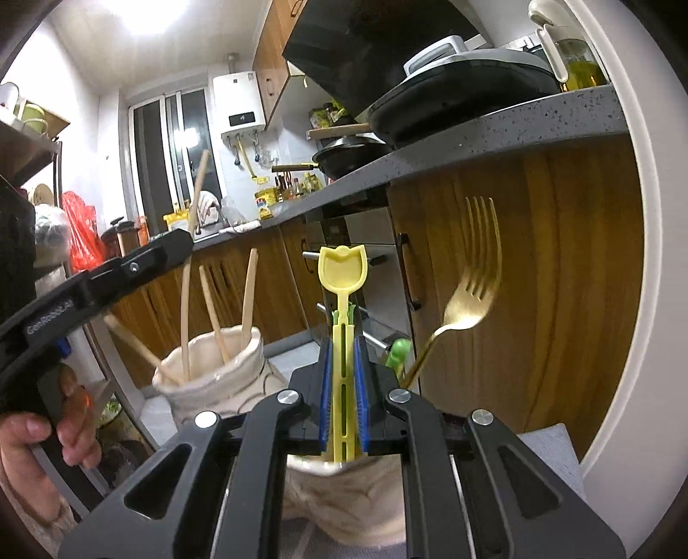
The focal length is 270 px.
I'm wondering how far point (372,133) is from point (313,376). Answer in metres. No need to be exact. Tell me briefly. I get 1.16 metres.
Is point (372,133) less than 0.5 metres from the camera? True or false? False
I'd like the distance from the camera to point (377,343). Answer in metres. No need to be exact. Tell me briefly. It's about 0.64 metres away.
